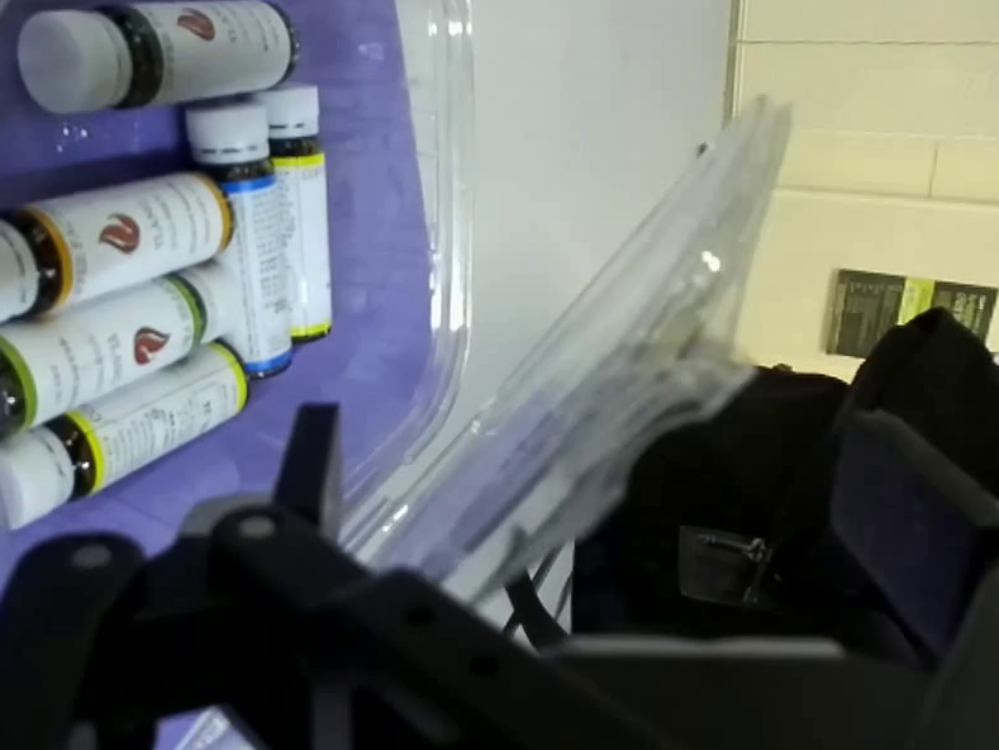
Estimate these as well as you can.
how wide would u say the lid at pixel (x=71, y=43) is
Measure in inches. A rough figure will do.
I'd estimate 1 inch.
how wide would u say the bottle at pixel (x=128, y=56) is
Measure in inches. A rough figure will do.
I'd estimate 1 inch.
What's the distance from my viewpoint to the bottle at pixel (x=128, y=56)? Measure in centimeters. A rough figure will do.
Close to 21 centimeters.
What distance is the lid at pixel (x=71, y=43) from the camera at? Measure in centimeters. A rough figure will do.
Around 20 centimeters.
